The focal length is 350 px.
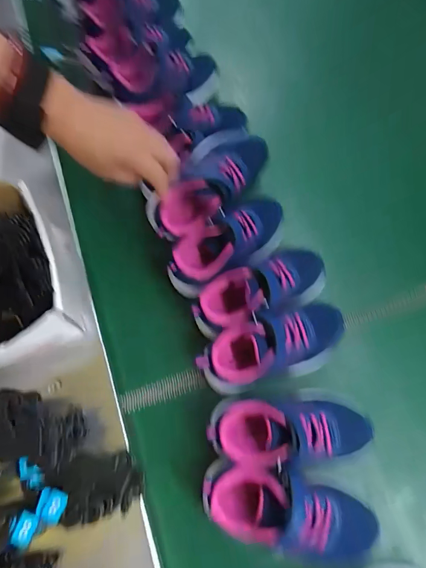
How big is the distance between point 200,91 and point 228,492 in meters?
0.579

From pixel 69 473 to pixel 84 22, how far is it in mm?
662

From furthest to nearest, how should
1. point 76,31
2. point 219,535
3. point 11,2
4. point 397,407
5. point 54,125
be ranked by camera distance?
point 11,2 → point 76,31 → point 397,407 → point 219,535 → point 54,125

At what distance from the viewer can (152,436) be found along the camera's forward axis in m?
0.411

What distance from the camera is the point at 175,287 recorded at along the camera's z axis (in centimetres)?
43.9

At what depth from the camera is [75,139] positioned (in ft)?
1.089

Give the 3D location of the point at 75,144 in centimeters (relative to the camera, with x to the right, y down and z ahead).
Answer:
(-13.1, -13.3, 33.7)

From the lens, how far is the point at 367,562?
35.6cm

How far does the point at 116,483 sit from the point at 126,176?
1.032ft

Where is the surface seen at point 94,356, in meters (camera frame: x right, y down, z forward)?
(-0.155, 0.095, 0.462)

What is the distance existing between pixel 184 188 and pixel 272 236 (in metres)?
0.133

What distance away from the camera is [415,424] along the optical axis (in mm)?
465

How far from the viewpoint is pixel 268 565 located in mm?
371

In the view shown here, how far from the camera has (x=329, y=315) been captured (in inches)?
16.71

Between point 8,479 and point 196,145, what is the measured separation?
17.96 inches

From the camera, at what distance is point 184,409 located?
1.369ft

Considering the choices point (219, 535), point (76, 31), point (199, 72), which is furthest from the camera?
point (76, 31)

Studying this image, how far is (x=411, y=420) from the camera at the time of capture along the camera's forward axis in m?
0.465

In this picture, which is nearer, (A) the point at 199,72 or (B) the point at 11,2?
(A) the point at 199,72

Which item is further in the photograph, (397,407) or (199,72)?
(199,72)

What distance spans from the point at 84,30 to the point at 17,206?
0.393m

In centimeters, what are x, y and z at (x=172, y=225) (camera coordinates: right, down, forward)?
(-4.7, -6.8, 41.1)
